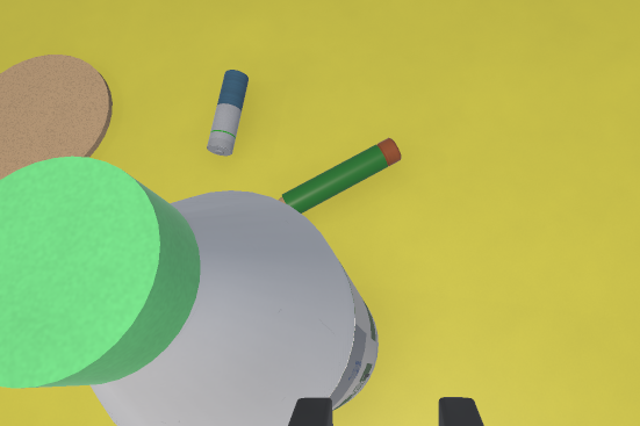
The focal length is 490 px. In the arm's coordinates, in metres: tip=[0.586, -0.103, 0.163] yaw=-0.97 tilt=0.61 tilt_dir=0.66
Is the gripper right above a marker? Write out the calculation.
Marker: pixel (343, 177)
Going straight down, the gripper lands at: (398, 388)
Offset right in the image: about -0.027 m
Offset up in the image: about 0.106 m
Image right, in the arm's axes = (cos(yaw), sin(yaw)) = (cos(-0.97), sin(-0.97)) = (0.565, -0.825)
Image up, in the arm's axes = (-sin(yaw), cos(yaw)) = (0.825, 0.565)
Move = offset right * image right + offset up * image up = -0.027 * (0.565, -0.825) + 0.106 * (0.825, 0.565) = (0.072, 0.082) m
Goal = tip + move = (0.586, -0.103) + (0.072, 0.082) = (0.658, -0.021) m
Distance to move = sqrt(0.072^2 + 0.082^2) = 0.109 m
Lined up (within 0.02 m)? 0.109 >= 0.02, so no
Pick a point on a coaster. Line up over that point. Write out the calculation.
Coaster: pixel (51, 110)
Going straight down, the gripper lands at: (398, 388)
Offset right in the image: about -0.209 m
Offset up in the image: about 0.160 m
Image right, in the arm's axes = (cos(yaw), sin(yaw)) = (cos(-0.97), sin(-0.97)) = (0.565, -0.825)
Image up, in the arm's axes = (-sin(yaw), cos(yaw)) = (0.825, 0.565)
Move = offset right * image right + offset up * image up = -0.209 * (0.565, -0.825) + 0.160 * (0.825, 0.565) = (0.014, 0.263) m
Goal = tip + move = (0.586, -0.103) + (0.014, 0.263) = (0.600, 0.160) m
Distance to move = sqrt(0.014^2 + 0.263^2) = 0.263 m
Lined up before moving (within 0.02 m)? 0.263 >= 0.02, so no
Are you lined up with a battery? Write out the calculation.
Battery: pixel (228, 113)
Going straight down, the gripper lands at: (398, 388)
Offset right in the image: about -0.094 m
Offset up in the image: about 0.148 m
Image right, in the arm's axes = (cos(yaw), sin(yaw)) = (cos(-0.97), sin(-0.97)) = (0.565, -0.825)
Image up, in the arm's axes = (-sin(yaw), cos(yaw)) = (0.825, 0.565)
Move = offset right * image right + offset up * image up = -0.094 * (0.565, -0.825) + 0.148 * (0.825, 0.565) = (0.069, 0.161) m
Goal = tip + move = (0.586, -0.103) + (0.069, 0.161) = (0.655, 0.058) m
Distance to move = sqrt(0.069^2 + 0.161^2) = 0.175 m
Lined up (within 0.02 m)? 0.175 >= 0.02, so no
